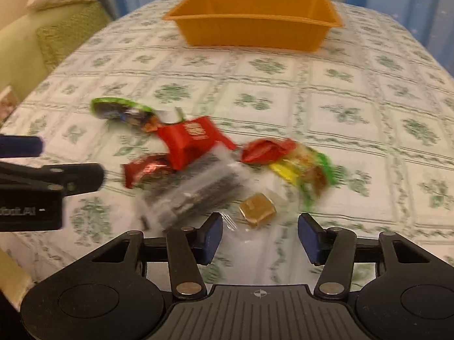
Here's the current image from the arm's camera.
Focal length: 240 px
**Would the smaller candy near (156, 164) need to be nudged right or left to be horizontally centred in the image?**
Right

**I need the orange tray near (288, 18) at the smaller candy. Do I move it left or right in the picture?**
Left

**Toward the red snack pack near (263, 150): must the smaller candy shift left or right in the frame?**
Right

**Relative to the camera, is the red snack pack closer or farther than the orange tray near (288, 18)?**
Closer

